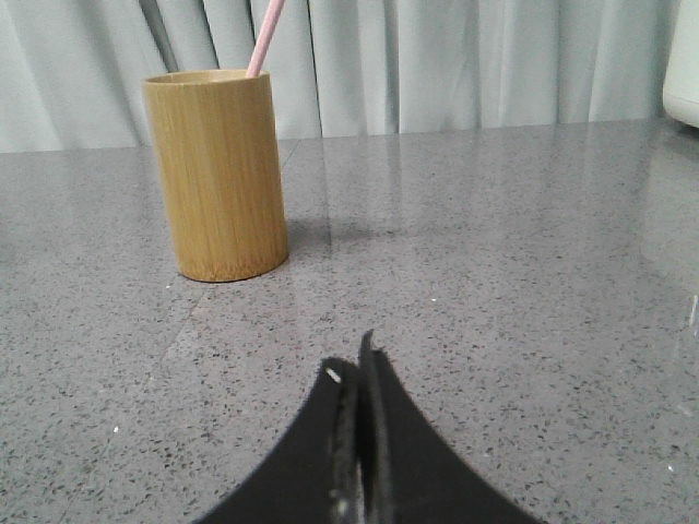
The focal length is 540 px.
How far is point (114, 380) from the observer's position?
0.898 ft

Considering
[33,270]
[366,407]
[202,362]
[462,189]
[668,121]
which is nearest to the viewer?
[366,407]

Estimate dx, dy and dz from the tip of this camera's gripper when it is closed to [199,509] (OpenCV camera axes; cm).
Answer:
(-5.7, 6.3, 8.2)

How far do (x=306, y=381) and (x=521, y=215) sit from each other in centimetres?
25.8

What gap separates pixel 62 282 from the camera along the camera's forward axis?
383 mm

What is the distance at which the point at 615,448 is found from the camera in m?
0.211

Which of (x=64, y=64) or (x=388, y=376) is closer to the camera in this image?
(x=388, y=376)

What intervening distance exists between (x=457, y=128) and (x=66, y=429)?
0.630 meters

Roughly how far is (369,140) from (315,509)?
692 mm

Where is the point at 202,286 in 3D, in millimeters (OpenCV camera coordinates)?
(-97, 25, 363)

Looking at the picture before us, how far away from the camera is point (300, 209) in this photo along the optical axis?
495 millimetres

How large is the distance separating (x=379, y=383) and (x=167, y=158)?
277mm

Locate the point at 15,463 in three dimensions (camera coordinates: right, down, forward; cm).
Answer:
(-13.8, 8.9, 22.6)

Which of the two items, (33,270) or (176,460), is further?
(33,270)

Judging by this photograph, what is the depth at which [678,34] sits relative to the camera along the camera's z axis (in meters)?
0.600

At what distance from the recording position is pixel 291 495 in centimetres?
6.7

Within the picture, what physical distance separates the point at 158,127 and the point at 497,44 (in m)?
0.507

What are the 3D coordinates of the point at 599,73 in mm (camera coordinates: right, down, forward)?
(324, -225, 695)

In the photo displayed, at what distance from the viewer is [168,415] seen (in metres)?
0.247

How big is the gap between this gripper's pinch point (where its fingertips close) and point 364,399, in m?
0.024

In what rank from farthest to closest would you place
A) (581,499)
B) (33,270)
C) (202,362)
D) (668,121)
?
(668,121) > (33,270) > (202,362) > (581,499)

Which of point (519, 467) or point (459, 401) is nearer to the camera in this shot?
point (519, 467)

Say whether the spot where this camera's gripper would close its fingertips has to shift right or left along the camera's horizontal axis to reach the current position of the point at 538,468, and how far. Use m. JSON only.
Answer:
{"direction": "right", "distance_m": 0.070}

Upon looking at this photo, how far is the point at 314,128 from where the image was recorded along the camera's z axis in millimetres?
757

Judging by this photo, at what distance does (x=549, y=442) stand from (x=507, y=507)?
171 mm

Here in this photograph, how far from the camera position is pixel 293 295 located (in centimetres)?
34.3

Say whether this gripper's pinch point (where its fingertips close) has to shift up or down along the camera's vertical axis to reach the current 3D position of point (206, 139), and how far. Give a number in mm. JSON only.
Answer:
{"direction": "up", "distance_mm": 98}
